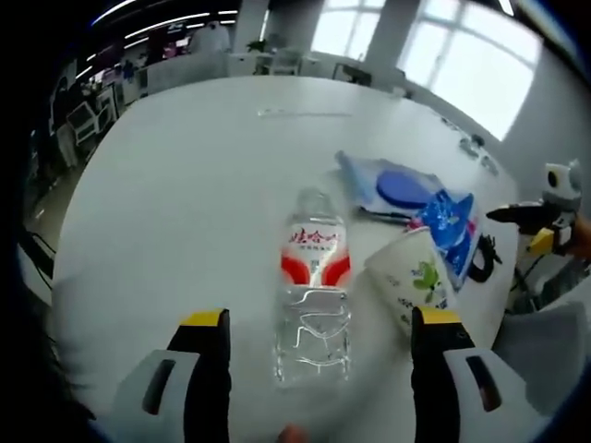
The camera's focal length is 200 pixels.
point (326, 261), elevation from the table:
5.6 centimetres
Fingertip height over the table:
3.4 centimetres
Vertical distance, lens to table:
16.1 centimetres
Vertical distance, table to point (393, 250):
5.4 centimetres
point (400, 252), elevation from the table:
5.6 centimetres
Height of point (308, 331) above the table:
4.8 centimetres
